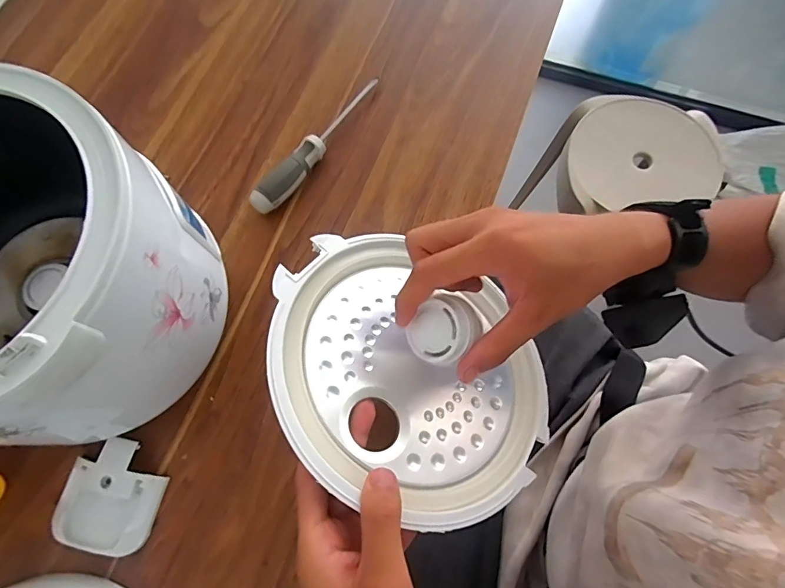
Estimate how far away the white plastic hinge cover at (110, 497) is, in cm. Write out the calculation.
Edge pixels: (131, 440), (90, 553)
Physical size across the view ≈ 9.1 cm
Size in pixels = √((131 - 90)² + (553 - 440)²) = 120 px
Focal length ≈ 440 px
Depth = focal length × physical size / size in pixels = 440 × 9.1 / 120 = 33.4 cm
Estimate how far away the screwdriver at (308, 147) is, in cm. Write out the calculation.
Edge pixels: (378, 82), (253, 207)
Physical size across the view ≈ 16.9 cm
Size in pixels = √((378 - 253)² + (207 - 82)²) = 177 px
Depth = focal length × physical size / size in pixels = 440 × 16.9 / 177 = 42.0 cm
